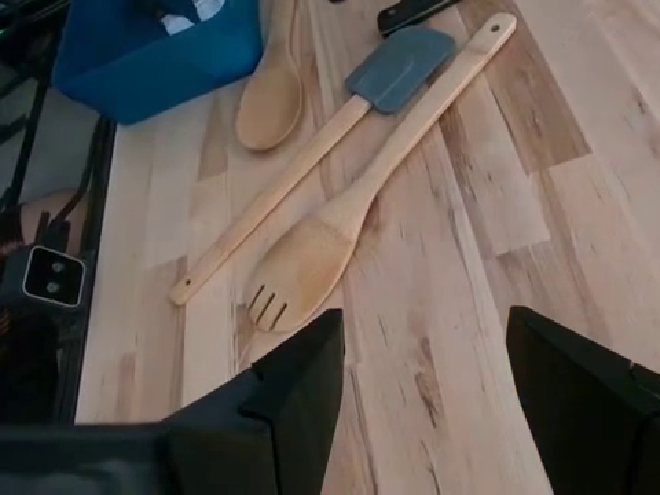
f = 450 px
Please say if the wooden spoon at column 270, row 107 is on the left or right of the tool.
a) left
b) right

a

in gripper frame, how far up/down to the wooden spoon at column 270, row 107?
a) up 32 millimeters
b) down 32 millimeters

a

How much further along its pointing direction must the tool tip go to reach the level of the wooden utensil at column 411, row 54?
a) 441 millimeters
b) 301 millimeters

b

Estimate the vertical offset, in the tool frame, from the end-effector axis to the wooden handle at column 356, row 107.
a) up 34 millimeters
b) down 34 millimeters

a

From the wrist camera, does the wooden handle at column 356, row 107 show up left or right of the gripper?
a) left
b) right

a

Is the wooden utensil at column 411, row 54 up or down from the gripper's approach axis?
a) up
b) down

a

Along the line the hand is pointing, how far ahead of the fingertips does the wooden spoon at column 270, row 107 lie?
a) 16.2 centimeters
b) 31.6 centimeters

b

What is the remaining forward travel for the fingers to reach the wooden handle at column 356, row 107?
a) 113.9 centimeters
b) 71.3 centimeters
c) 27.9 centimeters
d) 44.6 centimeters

c

